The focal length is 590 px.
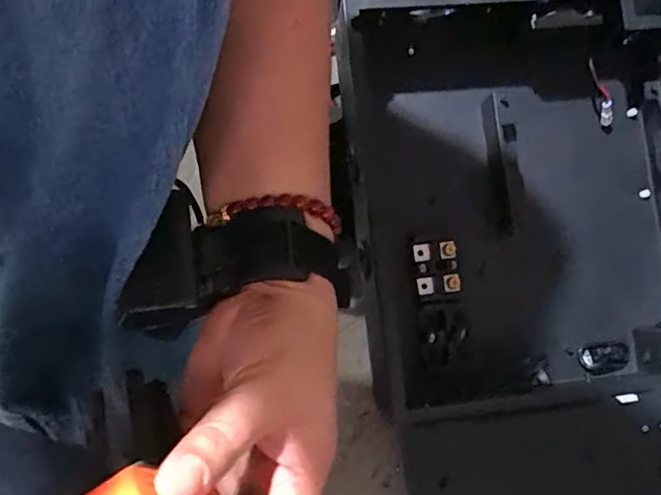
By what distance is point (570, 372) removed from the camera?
0.528m

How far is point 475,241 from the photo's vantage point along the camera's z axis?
0.536 meters

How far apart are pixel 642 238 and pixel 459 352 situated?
216 millimetres

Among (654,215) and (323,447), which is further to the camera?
(654,215)

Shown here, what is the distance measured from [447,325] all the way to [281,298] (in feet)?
0.885

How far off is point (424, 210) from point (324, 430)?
319mm

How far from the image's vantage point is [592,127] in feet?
1.790

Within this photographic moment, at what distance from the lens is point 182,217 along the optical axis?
29.4 cm

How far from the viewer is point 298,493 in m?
0.242

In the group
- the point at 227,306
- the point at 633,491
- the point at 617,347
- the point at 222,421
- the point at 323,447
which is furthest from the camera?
the point at 617,347

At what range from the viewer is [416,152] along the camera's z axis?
541 millimetres

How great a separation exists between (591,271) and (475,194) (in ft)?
0.434

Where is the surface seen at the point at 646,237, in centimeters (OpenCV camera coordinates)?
(29.9, -1.0, 54.8)

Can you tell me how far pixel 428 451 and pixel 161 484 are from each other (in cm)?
26.5

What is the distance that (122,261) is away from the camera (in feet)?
0.871

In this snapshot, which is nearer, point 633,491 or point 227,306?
point 227,306

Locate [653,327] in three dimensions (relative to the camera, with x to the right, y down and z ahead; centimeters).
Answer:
(29.7, 7.3, 53.3)

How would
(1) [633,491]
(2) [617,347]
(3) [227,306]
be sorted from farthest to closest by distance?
(2) [617,347], (1) [633,491], (3) [227,306]

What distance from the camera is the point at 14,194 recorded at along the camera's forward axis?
0.870 ft

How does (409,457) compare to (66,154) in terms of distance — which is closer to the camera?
(66,154)

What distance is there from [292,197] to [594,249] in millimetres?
371

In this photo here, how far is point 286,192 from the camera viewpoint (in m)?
0.286

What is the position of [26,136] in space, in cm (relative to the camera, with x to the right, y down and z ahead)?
(-12.7, -4.6, 24.9)
